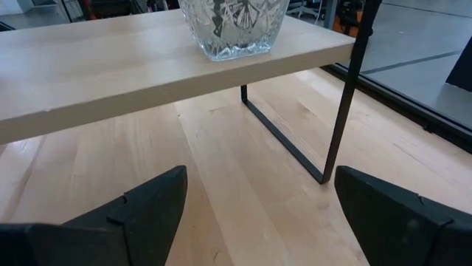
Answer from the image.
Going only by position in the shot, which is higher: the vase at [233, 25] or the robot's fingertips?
the vase at [233, 25]
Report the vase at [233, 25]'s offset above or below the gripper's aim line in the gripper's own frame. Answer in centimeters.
6.5 up
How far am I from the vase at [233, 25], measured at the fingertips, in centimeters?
8.2
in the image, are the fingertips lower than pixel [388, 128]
yes
